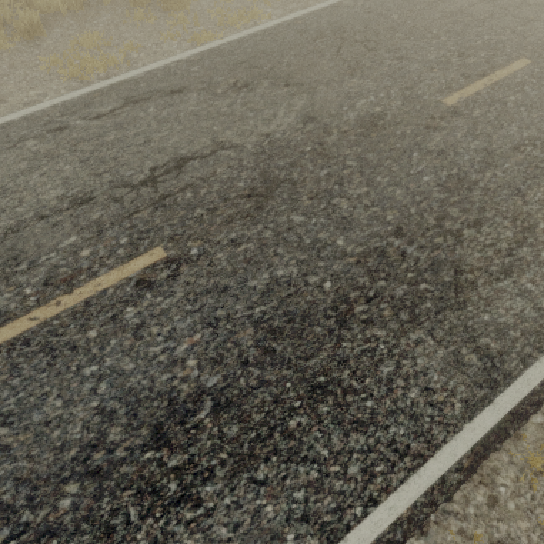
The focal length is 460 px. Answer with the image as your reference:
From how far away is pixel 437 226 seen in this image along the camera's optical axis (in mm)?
6044

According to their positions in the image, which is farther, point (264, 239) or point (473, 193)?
point (473, 193)

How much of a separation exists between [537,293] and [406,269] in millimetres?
1568

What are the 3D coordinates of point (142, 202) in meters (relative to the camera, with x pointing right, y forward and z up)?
(-1.69, 5.88, 0.88)

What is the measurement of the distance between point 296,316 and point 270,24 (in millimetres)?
6429

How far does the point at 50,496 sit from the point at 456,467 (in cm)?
374

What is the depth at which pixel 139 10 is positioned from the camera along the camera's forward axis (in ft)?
29.3

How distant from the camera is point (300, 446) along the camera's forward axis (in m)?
4.26

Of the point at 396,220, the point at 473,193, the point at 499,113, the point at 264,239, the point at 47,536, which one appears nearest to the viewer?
the point at 47,536

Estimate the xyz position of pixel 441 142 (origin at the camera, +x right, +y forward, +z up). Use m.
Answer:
(2.48, 7.04, 1.88)

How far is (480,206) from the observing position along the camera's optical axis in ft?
20.8

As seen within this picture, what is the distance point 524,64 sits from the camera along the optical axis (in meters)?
8.45

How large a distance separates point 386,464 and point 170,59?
7.24 meters

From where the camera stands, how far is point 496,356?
16.6 feet

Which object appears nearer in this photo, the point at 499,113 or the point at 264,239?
the point at 264,239

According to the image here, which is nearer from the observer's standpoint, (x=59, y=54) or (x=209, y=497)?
(x=209, y=497)

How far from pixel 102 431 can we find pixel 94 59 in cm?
653

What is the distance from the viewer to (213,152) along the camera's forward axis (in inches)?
258

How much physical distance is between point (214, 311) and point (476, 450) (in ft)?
9.79

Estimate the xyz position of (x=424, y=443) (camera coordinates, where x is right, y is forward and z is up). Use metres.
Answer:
(1.48, 4.43, -1.68)

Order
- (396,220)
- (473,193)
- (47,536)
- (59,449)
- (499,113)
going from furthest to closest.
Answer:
1. (499,113)
2. (473,193)
3. (396,220)
4. (59,449)
5. (47,536)

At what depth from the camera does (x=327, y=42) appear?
28.2 ft

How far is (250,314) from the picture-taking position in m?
5.02
